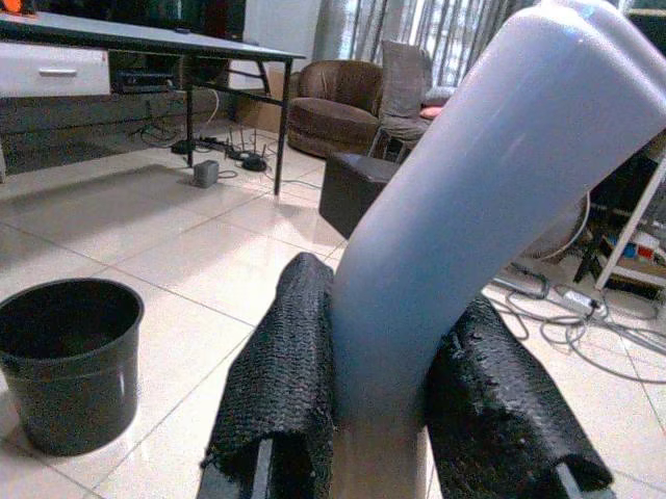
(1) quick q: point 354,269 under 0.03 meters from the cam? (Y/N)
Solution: N
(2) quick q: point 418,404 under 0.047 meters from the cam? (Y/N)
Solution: N
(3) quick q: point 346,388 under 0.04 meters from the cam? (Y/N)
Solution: N
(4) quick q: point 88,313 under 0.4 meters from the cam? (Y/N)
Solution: N
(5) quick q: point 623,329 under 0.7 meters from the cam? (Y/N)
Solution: N
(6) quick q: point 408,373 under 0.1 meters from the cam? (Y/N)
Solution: Y
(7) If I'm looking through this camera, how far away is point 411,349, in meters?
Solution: approximately 0.067 meters
